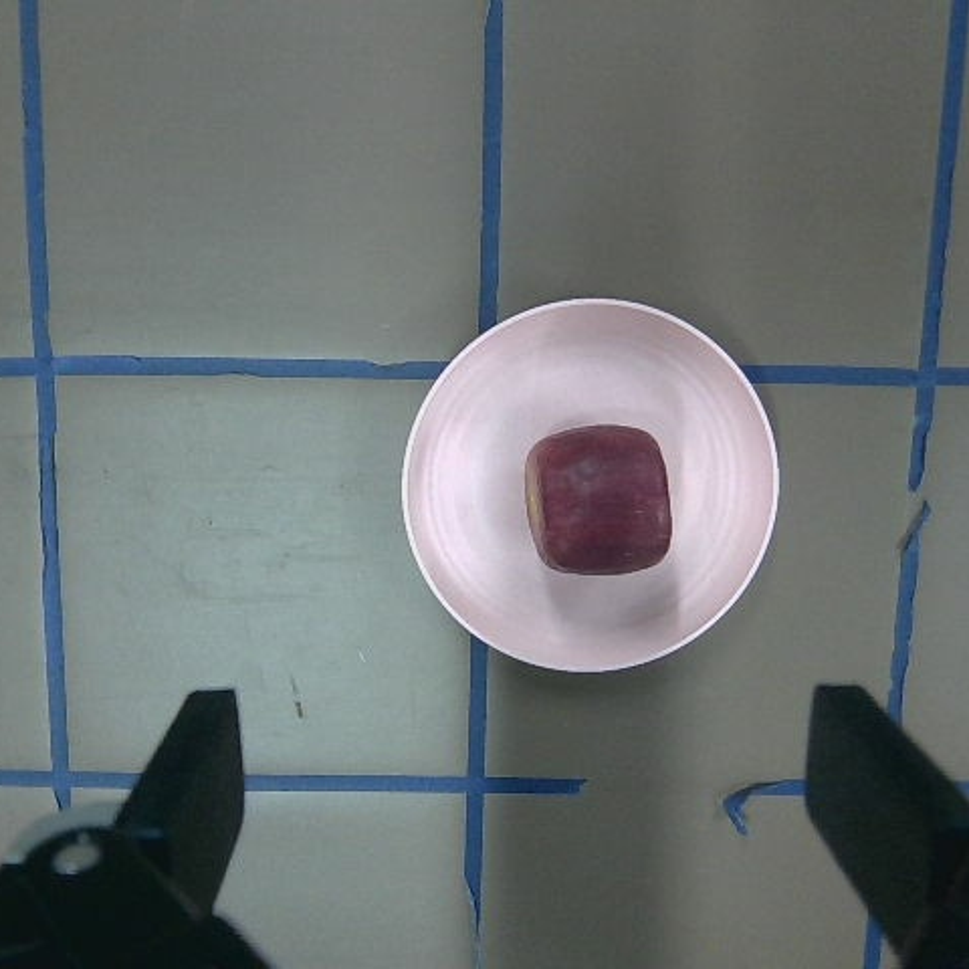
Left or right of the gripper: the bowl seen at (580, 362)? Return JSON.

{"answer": "right"}

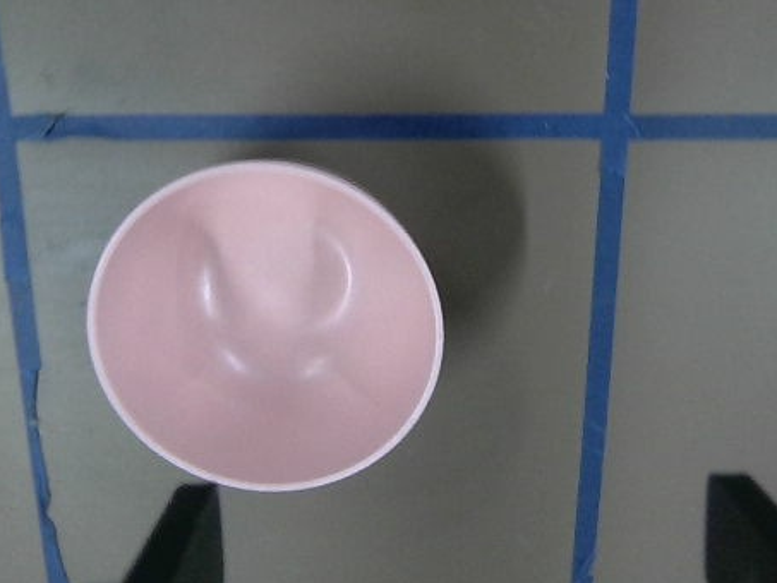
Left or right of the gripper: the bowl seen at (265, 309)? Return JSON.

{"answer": "left"}

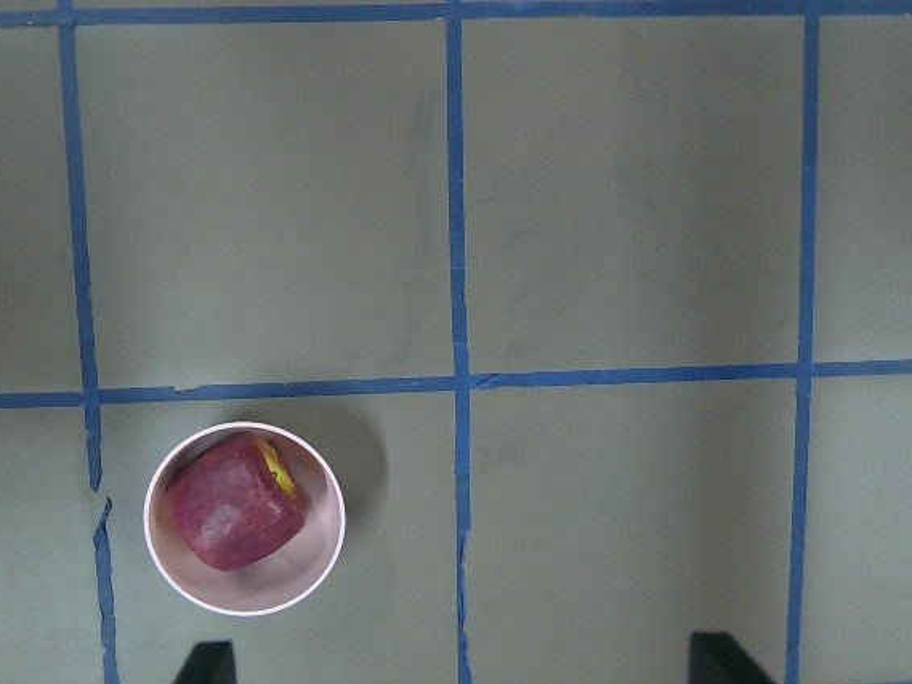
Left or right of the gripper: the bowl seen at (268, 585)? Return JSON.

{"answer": "left"}

